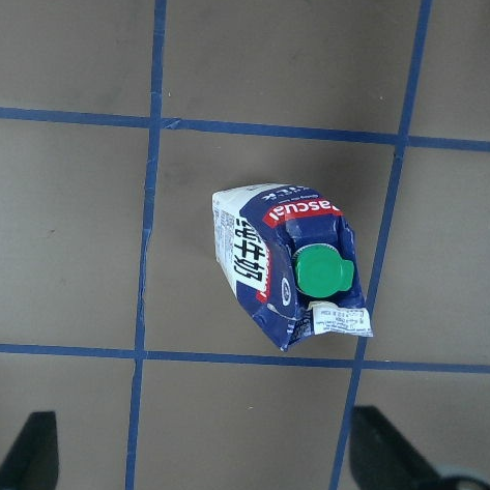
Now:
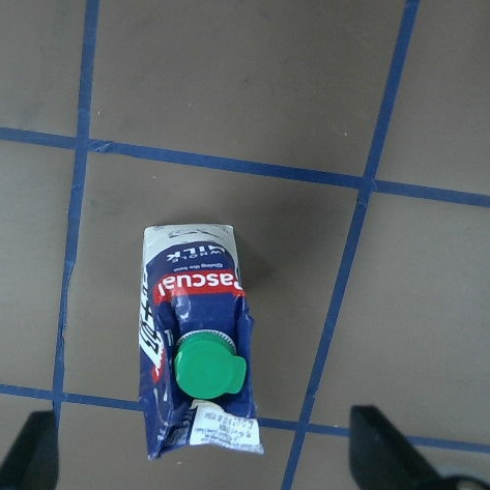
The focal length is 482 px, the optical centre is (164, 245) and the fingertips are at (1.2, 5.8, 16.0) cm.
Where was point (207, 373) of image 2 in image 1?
[323, 276]
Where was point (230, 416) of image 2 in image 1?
[343, 311]
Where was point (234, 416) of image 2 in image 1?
[347, 310]
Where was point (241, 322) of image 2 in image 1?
[345, 234]
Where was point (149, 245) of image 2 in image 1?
[229, 201]
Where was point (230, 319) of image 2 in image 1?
[334, 234]
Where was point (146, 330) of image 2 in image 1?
[244, 265]
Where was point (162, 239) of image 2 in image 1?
[242, 193]
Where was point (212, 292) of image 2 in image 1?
[316, 214]
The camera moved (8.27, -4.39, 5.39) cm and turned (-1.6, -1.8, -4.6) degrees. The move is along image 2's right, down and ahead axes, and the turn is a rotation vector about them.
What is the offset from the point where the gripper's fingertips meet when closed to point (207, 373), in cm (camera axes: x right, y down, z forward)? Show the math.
In image 1: (323, 276)
Lens distortion: small
Without the rotation = (323, 276) rotated by (1.6, 1.8, 4.6) degrees = (337, 276)
Disparity in x = 337 - 207 = 130 px
Pixels from centre = 337 - 164 = 173 px
Depth = (focal length * move right - pixels from centre * move ahead) / disparity = (482 * 8.27 - 173 * 5.39) / 130 = (3986.14 - 932.47) / 130 = 3053.67 / 130 = 23.5 cm
Right of the camera = (x - centre x) * depth / focal length = (207 - 164) * 23.5 / 482 = 2.1 cm
Down from the camera = (y - centre y) * depth / focal length = (373 - 245) * 23.5 / 482 = 6.2 cm
Offset = (right, down, depth) - fingertips = (2.1, 6.2, 23.5) - (1.2, 5.8, 16.0) = (0.9, 0.4, 7.5) cm
Between the fingers? no
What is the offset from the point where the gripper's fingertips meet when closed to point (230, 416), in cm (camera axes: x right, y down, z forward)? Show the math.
In image 1: (343, 311)
Lens distortion: small
Without the rotation = (343, 311) rotated by (1.6, 1.8, 4.6) degrees = (354, 313)
Disparity in x = 354 - 230 = 124 px
Pixels from centre = 354 - 164 = 190 px
Depth = (focal length * move right - pixels from centre * move ahead) / disparity = (482 * 8.27 - 190 * 5.39) / 124 = (3986.14 - 1024.1) / 124 = 2962.04 / 124 = 23.9 cm
Right of the camera = (x - centre x) * depth / focal length = (230 - 164) * 23.9 / 482 = 3.3 cm
Down from the camera = (y - centre y) * depth / focal length = (416 - 245) * 23.9 / 482 = 8.5 cm
Offset = (right, down, depth) - fingertips = (3.3, 8.5, 23.9) - (1.2, 5.8, 16.0) = (2.1, 2.7, 7.9) cm
Between the fingers? no
